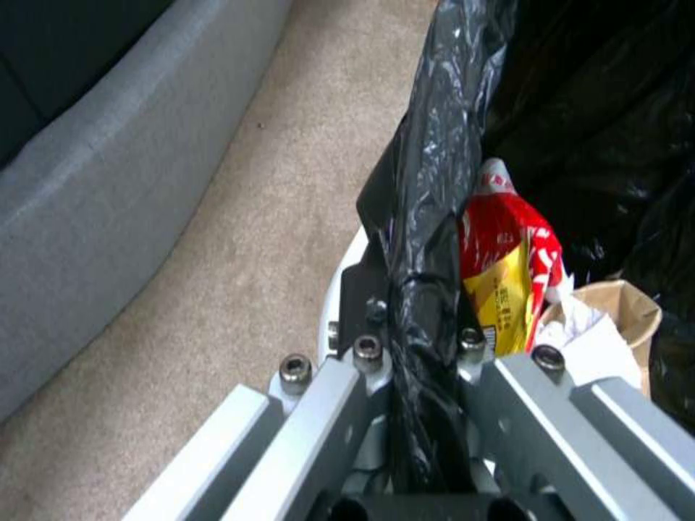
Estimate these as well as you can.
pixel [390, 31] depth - 723mm
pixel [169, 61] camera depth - 363mm
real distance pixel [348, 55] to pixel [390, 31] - 117mm
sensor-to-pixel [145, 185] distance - 375mm
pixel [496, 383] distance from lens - 92mm
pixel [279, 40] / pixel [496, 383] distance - 690mm
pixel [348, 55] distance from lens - 672mm
